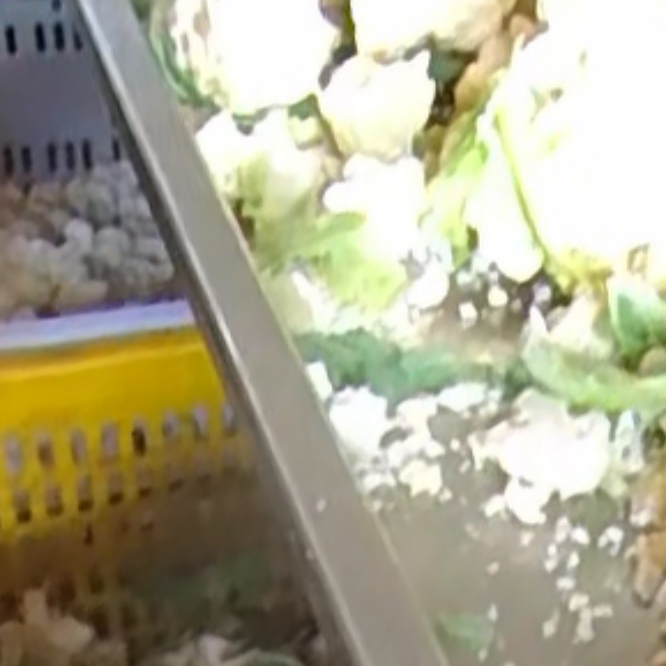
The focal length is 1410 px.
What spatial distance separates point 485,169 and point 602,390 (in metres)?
0.092

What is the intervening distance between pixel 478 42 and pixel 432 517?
0.231 meters

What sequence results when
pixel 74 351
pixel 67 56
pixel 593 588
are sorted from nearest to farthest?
pixel 593 588
pixel 74 351
pixel 67 56

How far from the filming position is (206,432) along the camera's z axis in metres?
0.740

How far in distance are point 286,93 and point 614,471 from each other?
21.9 centimetres

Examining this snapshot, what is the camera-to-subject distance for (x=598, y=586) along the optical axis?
0.414 metres

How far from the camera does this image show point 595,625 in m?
0.404

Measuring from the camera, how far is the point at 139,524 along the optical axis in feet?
2.564

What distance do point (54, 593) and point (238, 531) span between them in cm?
11.0

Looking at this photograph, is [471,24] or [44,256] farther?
[44,256]

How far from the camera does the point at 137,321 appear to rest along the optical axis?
28.55 inches

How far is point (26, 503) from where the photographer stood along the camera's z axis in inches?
29.10

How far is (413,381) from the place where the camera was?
479 millimetres

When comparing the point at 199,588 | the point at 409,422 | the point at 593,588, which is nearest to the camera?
the point at 593,588

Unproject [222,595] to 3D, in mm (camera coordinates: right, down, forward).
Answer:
(-64, 152, 813)

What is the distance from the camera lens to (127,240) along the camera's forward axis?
1.043m

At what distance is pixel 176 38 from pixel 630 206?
0.183 m

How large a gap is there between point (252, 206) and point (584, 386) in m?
0.145

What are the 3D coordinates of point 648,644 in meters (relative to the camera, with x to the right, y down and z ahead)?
(0.091, 0.089, 0.396)

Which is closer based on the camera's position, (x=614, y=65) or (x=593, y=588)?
(x=593, y=588)

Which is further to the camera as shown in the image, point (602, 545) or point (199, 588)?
point (199, 588)

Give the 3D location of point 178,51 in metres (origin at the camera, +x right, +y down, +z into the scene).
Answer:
(-0.058, -0.106, 0.552)

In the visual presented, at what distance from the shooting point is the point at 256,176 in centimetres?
54.2
